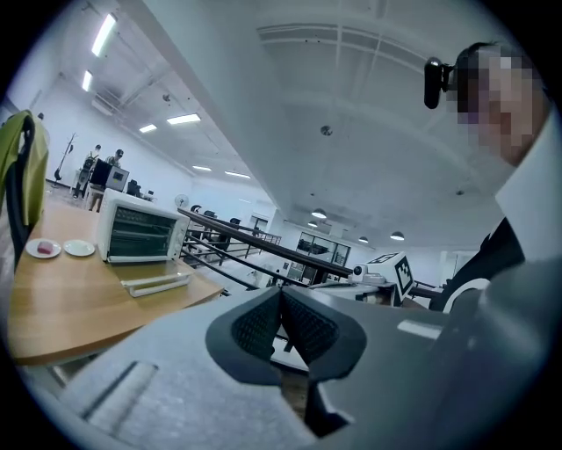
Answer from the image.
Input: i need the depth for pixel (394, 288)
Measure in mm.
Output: It's roughly 145 mm from the lens.
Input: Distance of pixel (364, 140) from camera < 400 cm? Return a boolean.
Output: True
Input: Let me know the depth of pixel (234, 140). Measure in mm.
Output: Roughly 1692 mm from the viewpoint.
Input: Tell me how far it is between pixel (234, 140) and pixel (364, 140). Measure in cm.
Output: My estimate is 232.9 cm.
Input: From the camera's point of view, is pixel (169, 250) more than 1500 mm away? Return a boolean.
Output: False
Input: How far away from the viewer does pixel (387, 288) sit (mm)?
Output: Estimated at 153 mm.
